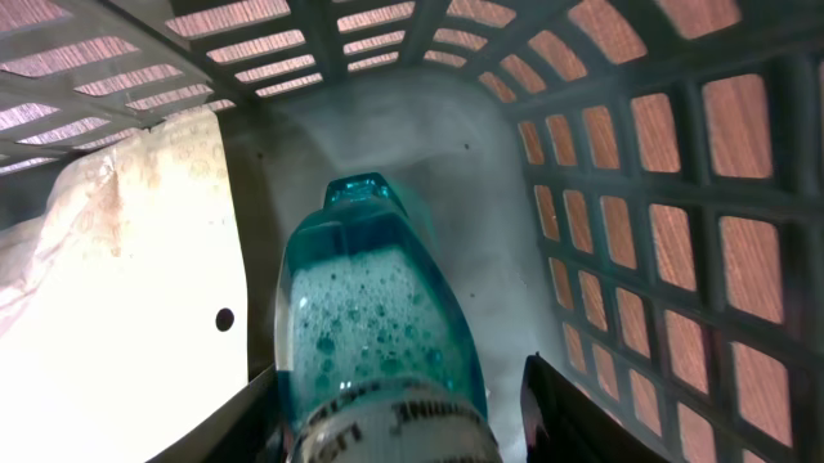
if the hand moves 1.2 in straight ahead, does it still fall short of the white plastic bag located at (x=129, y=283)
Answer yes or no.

Yes.

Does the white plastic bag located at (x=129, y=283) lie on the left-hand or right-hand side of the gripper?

Left.

